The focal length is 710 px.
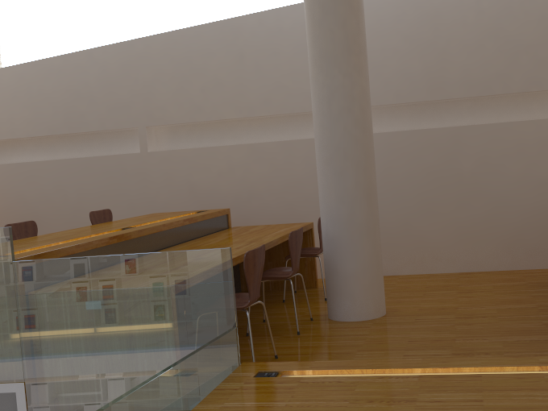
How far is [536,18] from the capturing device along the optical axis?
20.7ft

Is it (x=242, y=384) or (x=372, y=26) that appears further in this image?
(x=372, y=26)

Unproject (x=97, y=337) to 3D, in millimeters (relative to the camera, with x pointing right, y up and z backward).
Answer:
(-845, -635, -3527)

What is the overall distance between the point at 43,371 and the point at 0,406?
53 cm

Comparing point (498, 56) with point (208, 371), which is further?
point (498, 56)

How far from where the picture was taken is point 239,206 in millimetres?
7211

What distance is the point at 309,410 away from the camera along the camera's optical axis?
8.65 ft

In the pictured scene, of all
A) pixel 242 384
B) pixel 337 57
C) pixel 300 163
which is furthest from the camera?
pixel 300 163

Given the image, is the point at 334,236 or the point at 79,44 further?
the point at 79,44

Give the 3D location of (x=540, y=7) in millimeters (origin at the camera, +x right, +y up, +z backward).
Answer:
(2411, 1794, -6304)

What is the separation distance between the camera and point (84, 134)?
25.7ft

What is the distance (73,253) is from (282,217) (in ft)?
10.6

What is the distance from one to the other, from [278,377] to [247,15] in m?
4.75

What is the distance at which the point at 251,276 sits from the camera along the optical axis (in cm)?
394

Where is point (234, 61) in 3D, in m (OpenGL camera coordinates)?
(-0.39, 1.42, -7.11)

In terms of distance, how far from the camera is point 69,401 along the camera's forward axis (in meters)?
3.58

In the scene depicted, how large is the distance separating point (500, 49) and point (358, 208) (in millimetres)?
2520

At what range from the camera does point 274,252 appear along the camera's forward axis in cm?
660

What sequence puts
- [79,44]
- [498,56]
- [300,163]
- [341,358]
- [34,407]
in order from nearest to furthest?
[34,407], [341,358], [498,56], [300,163], [79,44]

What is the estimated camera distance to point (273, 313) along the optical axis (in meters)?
5.56

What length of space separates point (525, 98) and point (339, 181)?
2637 millimetres

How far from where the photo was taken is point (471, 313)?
16.2ft

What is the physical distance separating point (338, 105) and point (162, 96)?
9.47 feet
